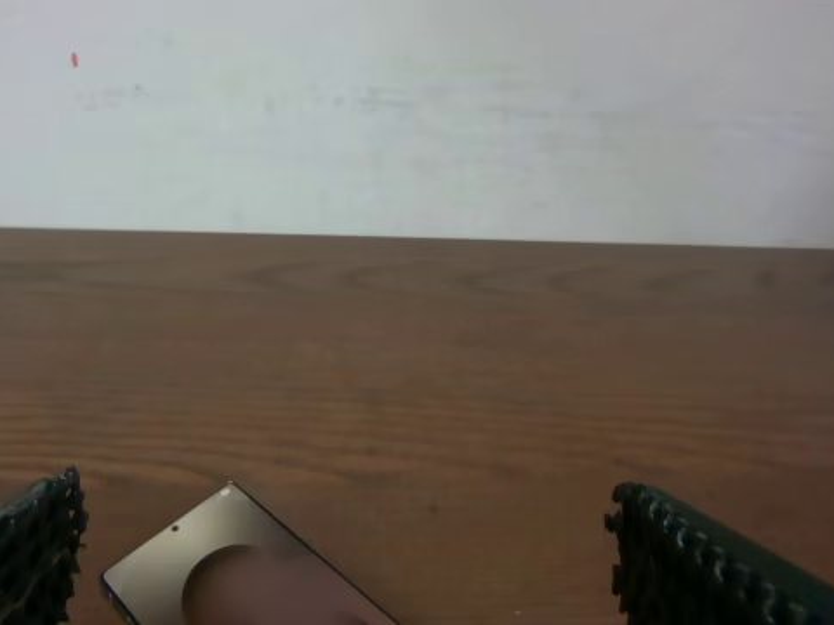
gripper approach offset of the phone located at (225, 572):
11 cm
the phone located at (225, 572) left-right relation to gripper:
left
